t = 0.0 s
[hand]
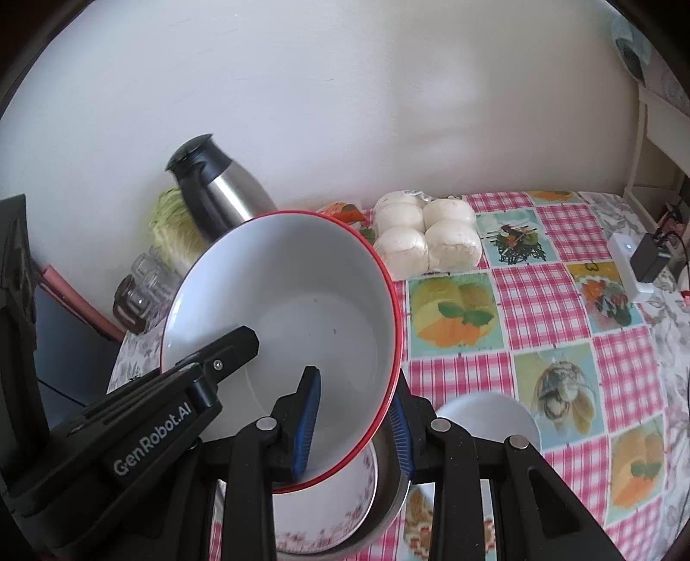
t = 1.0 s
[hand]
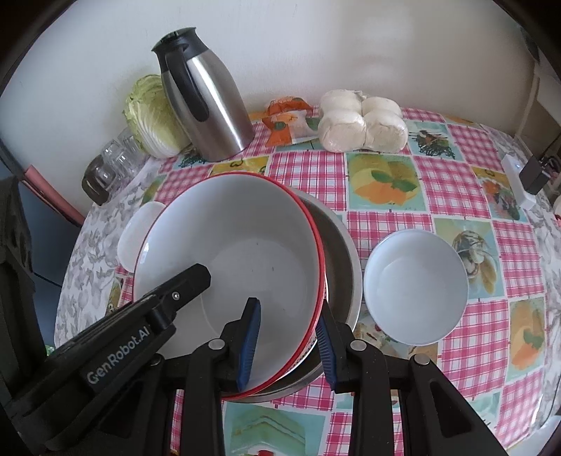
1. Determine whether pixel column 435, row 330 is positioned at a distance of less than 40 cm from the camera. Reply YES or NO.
YES
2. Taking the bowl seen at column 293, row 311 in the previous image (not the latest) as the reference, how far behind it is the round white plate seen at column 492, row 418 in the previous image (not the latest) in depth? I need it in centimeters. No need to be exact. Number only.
5
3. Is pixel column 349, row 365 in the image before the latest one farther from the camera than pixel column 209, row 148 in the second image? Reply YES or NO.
NO
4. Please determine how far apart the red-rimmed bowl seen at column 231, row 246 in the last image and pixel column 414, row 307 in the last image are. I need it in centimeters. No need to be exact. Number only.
18
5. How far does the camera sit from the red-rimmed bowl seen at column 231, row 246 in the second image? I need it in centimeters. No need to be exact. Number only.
15
